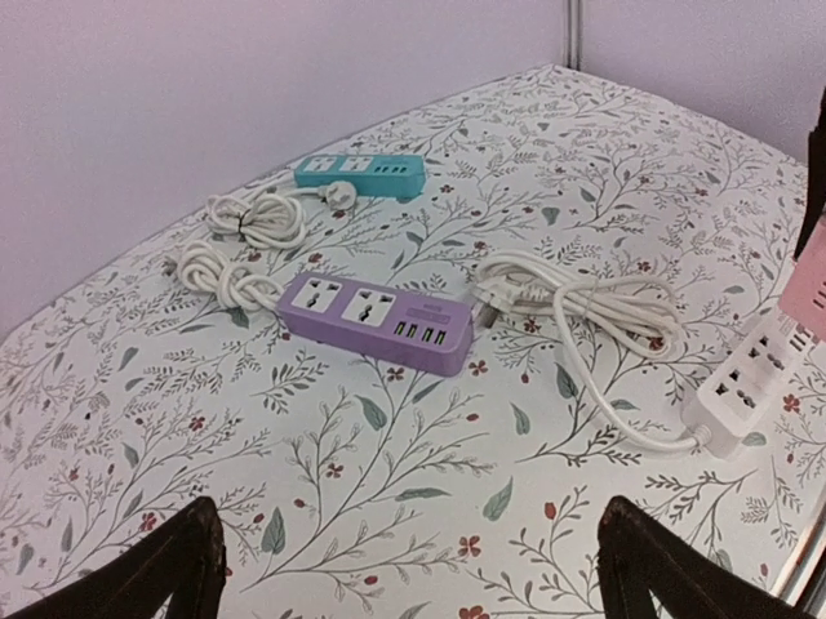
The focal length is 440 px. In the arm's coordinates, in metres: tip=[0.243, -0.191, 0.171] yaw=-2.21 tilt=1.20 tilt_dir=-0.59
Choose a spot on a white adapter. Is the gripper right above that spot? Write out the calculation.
White adapter: at (746, 383)
Spot straight below the gripper: (442, 597)
Gap right in the image ≈ 0.219 m
Gap up in the image ≈ 0.102 m
Image right, in the arm's axes = (cos(yaw), sin(yaw)) = (cos(-2.21), sin(-2.21)) = (-0.597, -0.803)
Image up, in the arm's axes = (-sin(yaw), cos(yaw)) = (0.803, -0.597)
Move = gap right * image right + gap up * image up = 0.219 * (-0.597, -0.803) + 0.102 * (0.803, -0.597) = (-0.049, -0.237) m
New position = tip + move = (0.243, -0.191) + (-0.049, -0.237) = (0.194, -0.428) m
Length of the move = sqrt((-0.049)^2 + (-0.237)^2) = 0.242 m
Lined up (within 0.02 m)? 0.242 >= 0.02, so no
